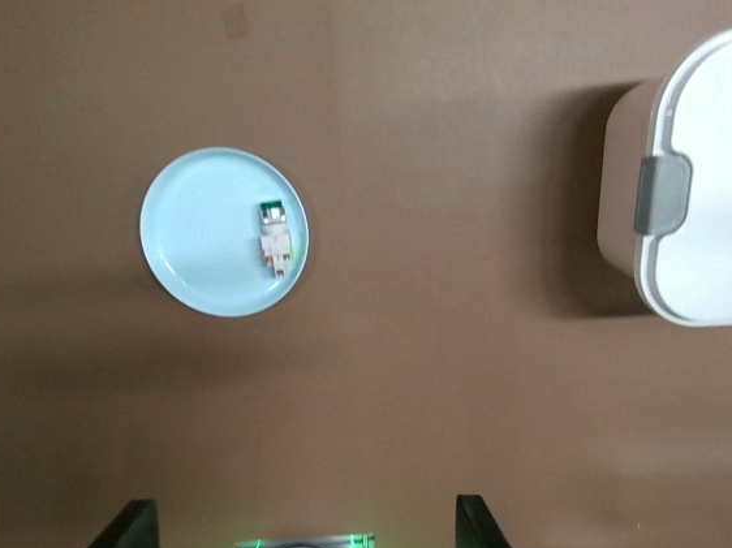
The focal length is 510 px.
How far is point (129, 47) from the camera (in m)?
0.51
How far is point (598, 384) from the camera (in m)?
0.63
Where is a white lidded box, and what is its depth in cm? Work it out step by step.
Position in the image: (702, 195)
Edge pixels: (675, 69), (675, 322)
Apparent size = 322 - 69 = 253 px
Actual size ≈ 20.8 cm
Distance from the camera = focal length * actual size / apparent size = 510 * 20.8 / 253 = 41.9 cm
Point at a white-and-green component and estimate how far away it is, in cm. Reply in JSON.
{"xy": [274, 240], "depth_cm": 53.5}
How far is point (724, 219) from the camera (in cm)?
41.3
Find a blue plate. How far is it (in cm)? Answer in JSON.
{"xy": [201, 234], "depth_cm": 56.5}
